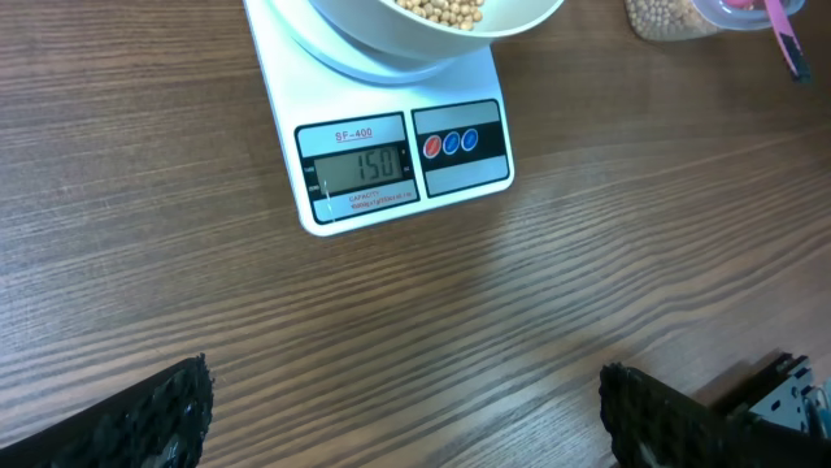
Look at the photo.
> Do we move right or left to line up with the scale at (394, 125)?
left
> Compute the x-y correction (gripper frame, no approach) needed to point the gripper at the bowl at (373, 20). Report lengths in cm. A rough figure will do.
2 centimetres left, then 8 centimetres up
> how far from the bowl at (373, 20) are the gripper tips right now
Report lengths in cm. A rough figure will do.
roughly 16 centimetres
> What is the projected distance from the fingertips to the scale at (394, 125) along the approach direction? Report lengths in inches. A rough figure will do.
roughly 7 inches
